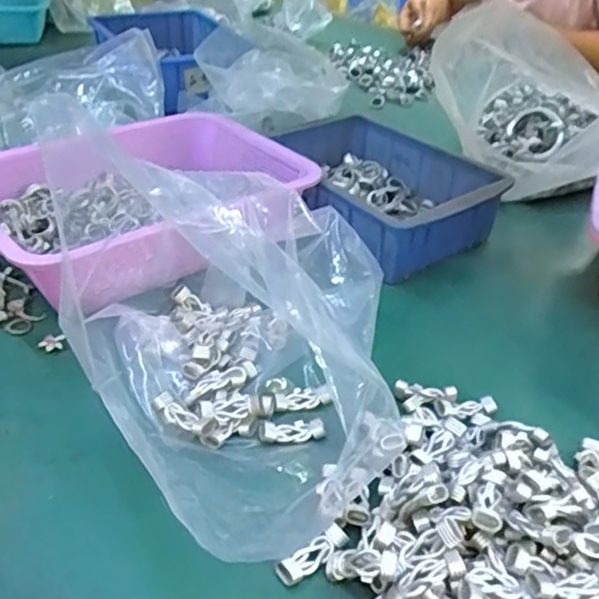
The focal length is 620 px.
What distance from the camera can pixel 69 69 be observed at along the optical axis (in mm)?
804

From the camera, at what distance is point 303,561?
35.5 cm

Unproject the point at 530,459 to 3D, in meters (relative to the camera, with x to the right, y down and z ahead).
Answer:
(0.142, 0.098, 0.382)

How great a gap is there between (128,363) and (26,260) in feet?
0.347

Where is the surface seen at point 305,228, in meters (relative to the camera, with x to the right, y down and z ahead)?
(0.004, -0.051, 0.444)

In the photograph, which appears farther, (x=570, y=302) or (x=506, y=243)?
(x=506, y=243)

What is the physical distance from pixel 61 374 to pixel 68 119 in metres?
0.446

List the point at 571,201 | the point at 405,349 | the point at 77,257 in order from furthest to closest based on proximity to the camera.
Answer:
the point at 571,201 → the point at 405,349 → the point at 77,257

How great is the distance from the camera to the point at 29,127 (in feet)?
2.639

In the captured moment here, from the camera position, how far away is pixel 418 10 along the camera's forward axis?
4.029 ft

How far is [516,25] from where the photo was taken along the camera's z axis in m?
0.630

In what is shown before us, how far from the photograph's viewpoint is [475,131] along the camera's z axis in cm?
78.2

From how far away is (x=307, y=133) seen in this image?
734 millimetres

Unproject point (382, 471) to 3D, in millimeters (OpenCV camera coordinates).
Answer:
(53, 110, 397)

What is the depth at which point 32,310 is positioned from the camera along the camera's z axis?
52.9cm

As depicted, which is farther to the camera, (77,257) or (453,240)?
(453,240)

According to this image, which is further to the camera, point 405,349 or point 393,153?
point 393,153

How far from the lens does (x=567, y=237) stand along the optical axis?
0.689m

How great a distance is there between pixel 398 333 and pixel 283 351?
10.7cm

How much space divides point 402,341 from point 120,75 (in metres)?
0.558

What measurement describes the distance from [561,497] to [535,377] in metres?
0.162

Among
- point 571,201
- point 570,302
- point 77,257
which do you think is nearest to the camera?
point 77,257

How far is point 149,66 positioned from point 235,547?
0.720 m
